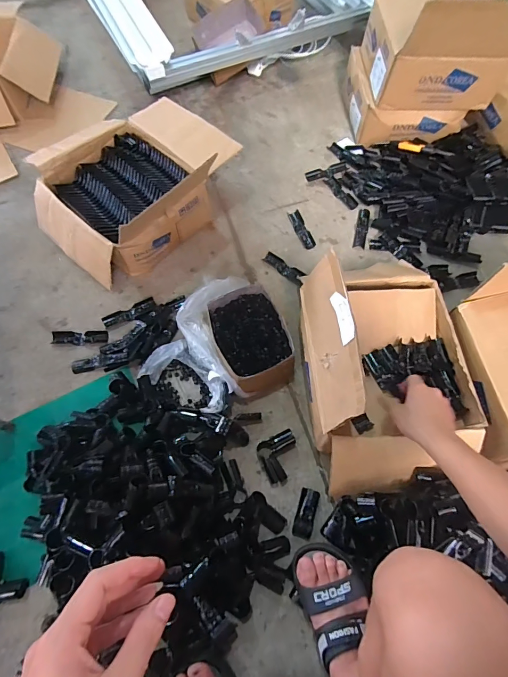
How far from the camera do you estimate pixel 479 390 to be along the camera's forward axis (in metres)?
0.716

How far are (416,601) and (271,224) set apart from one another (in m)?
0.895

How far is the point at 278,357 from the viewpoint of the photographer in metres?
0.794

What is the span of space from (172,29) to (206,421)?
1.584 m

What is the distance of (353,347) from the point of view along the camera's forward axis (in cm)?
59.8

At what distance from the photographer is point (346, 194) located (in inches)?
41.66

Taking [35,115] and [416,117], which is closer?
[416,117]

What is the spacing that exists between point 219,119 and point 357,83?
432mm

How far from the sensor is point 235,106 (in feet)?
4.065

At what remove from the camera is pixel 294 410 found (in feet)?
2.644

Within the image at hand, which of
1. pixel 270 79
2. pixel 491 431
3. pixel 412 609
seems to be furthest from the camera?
pixel 270 79

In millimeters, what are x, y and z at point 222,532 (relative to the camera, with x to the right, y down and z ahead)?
(-57, 357, 696)

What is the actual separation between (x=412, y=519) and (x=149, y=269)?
2.608 ft

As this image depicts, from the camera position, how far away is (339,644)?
56.0 cm

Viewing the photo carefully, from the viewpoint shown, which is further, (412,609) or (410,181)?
(410,181)

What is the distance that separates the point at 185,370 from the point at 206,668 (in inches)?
20.34

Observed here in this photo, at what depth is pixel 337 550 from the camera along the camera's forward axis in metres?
0.646

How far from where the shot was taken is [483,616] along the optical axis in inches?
11.51

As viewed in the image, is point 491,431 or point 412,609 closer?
point 412,609

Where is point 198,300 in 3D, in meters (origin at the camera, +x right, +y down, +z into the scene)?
(-0.123, -0.084, 0.835)

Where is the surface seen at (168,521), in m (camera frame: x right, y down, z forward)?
(-0.138, 0.295, 0.609)

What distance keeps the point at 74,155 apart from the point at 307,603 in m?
1.120

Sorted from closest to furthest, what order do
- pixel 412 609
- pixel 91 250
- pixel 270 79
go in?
pixel 412 609, pixel 91 250, pixel 270 79
